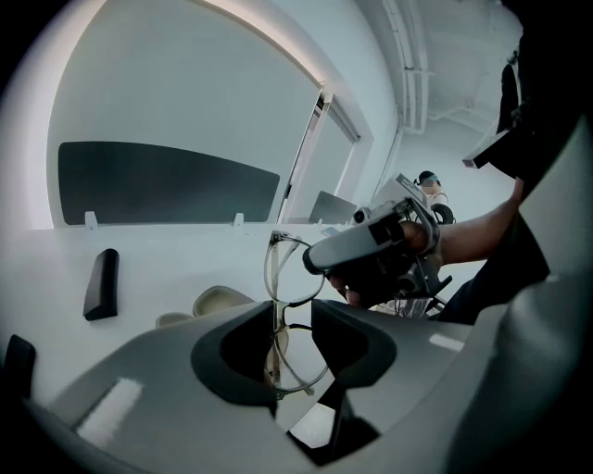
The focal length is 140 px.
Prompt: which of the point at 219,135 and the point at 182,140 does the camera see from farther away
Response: The point at 219,135.

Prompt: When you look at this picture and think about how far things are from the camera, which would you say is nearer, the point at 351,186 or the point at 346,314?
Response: The point at 346,314.

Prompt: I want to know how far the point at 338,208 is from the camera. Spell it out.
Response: One thousand one hundred forty-five millimetres.

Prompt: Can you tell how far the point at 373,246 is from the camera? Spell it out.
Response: One hundred eleven millimetres.

